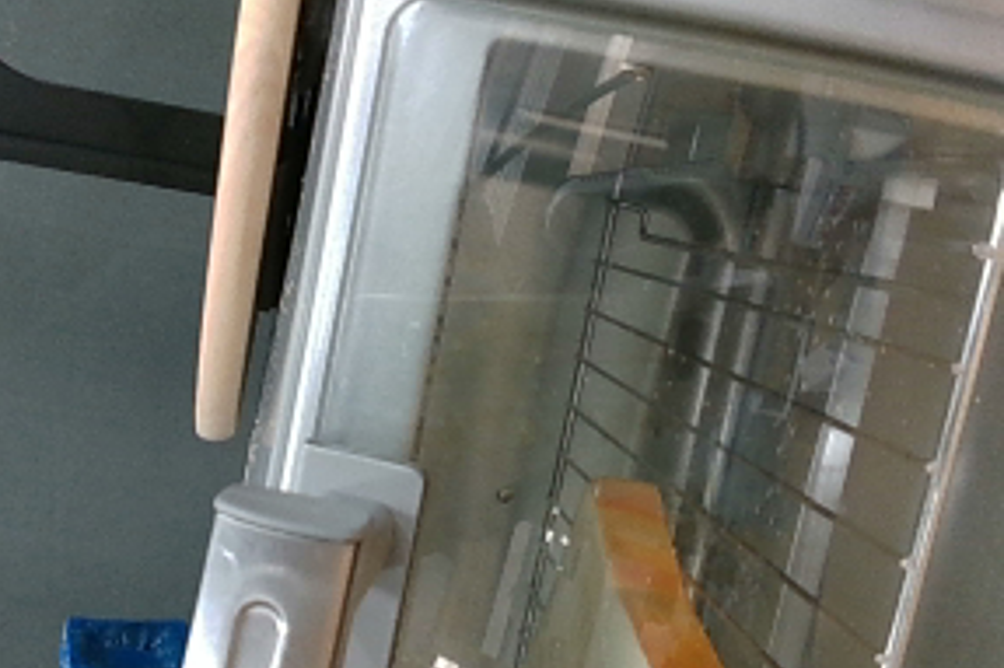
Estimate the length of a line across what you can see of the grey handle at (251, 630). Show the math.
True size: about 2.0 cm
Edges: (194, 619), (338, 648)
Size in the image = sqrt((338 - 194)^2 + (648 - 619)^2) = 147 px
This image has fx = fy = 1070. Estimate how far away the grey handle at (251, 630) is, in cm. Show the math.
Distance = focal length * true size / size in the image = 1070 * 2.0 / 147 = 14.6 cm
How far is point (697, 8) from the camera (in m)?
0.173
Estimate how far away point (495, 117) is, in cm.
18.2
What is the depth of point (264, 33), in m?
0.221
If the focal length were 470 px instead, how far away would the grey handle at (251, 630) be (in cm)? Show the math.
Distance = focal length * true size / size in the image = 470 * 2.0 / 147 = 6.4 cm
